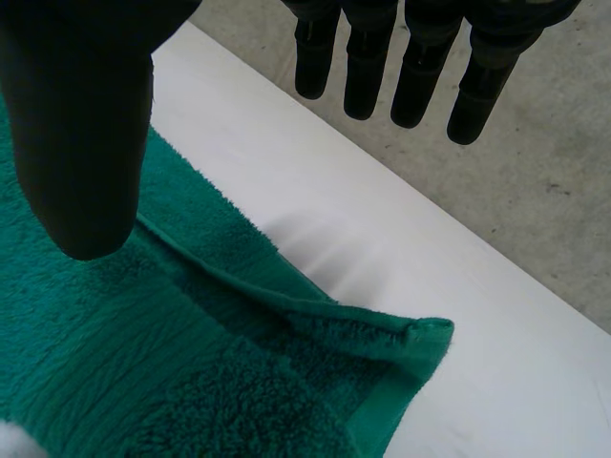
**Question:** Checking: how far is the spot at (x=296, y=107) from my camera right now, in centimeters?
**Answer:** Around 54.5cm.

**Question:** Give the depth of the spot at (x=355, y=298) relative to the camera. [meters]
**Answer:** About 0.273m from the camera.

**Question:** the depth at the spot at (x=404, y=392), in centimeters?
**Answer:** Somewhere near 18.3cm.

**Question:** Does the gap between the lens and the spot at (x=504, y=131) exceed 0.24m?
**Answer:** yes

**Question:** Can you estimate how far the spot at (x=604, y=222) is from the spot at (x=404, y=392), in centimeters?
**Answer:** About 42.8cm, straight-line.

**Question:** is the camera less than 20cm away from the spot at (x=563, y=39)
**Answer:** no

